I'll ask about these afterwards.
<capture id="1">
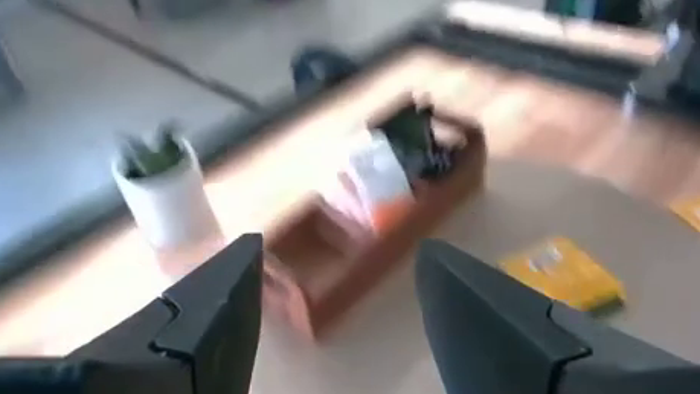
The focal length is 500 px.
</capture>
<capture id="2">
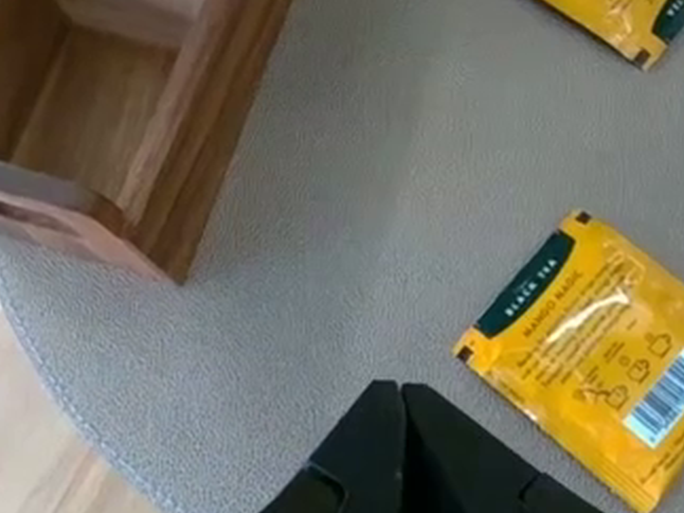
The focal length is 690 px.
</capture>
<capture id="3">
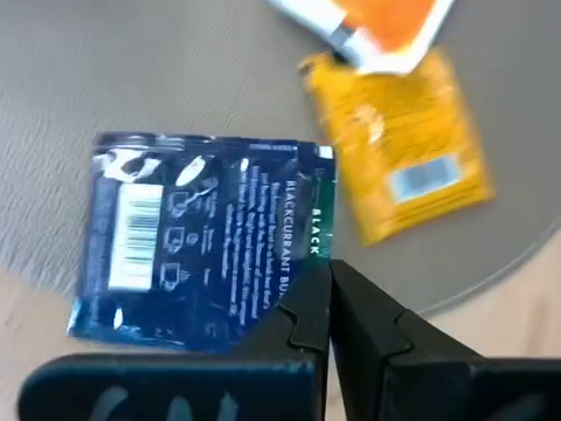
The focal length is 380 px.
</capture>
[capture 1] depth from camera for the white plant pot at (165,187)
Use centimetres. The white plant pot at (165,187) sits about 43.9 cm away.
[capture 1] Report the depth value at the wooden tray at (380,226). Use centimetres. 41.3 cm or so.
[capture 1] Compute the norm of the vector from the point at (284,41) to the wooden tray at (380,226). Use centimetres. It comes to 288.2 cm.
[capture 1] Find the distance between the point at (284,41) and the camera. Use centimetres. The depth is 307.7 cm.
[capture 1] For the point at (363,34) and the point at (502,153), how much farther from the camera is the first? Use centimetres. About 248.8 cm.
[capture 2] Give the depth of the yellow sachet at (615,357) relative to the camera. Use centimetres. Maybe 21.5 cm.
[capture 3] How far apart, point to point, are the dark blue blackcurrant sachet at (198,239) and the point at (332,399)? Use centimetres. Somewhere around 7.8 cm.
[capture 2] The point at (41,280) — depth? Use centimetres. Roughly 24.3 cm from the viewpoint.
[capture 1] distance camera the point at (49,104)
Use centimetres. About 263.5 cm from the camera.
